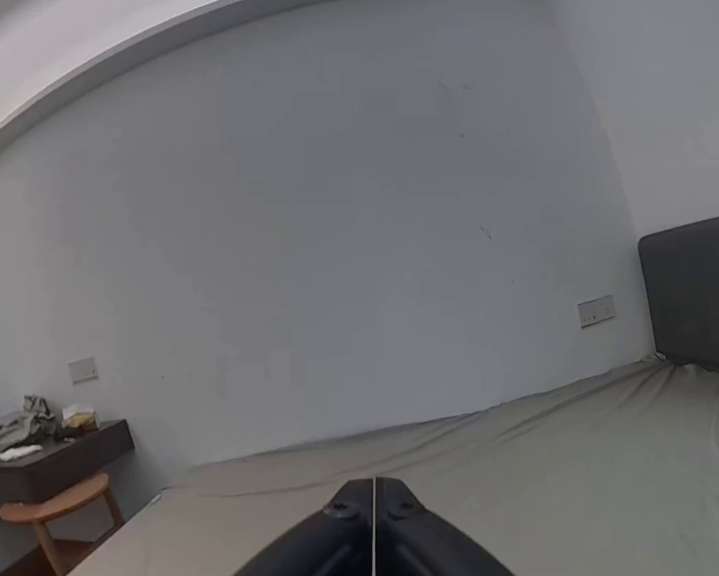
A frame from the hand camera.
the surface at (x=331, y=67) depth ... 1.45 meters.
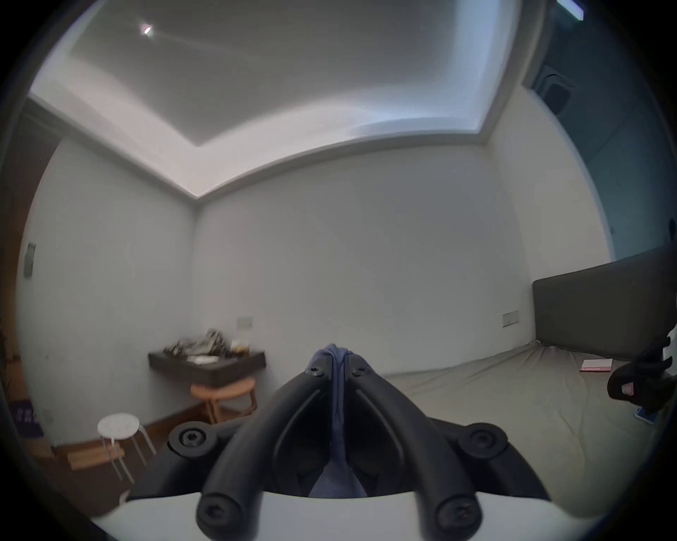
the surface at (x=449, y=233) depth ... 1.38 meters.
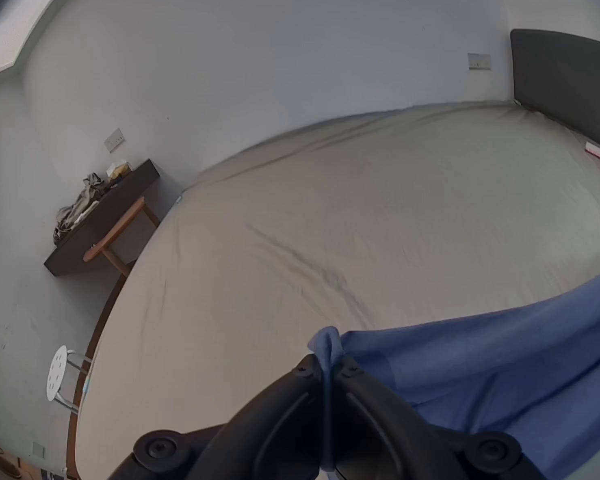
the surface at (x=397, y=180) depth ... 0.52 meters.
